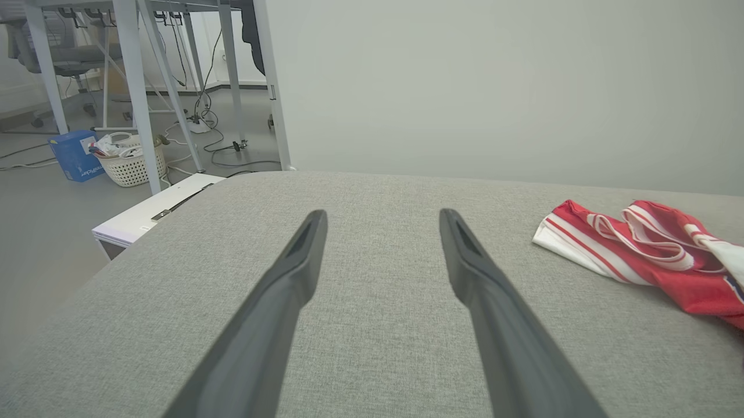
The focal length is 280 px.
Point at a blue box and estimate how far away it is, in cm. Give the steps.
Location: (74, 155)
Edges: (70, 132), (84, 181)
Apparent size = sqrt((84 - 70)^2 + (181 - 132)^2) = 51 px
Physical size ≈ 21.7 cm
Distance = focal length * physical size / apparent size = 280 * 21.7 / 51 = 119.1 cm
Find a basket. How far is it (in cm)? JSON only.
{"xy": [126, 168], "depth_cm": 113.3}
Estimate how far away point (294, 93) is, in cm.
67.2
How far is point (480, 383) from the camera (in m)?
0.194
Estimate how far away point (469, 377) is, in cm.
19.7
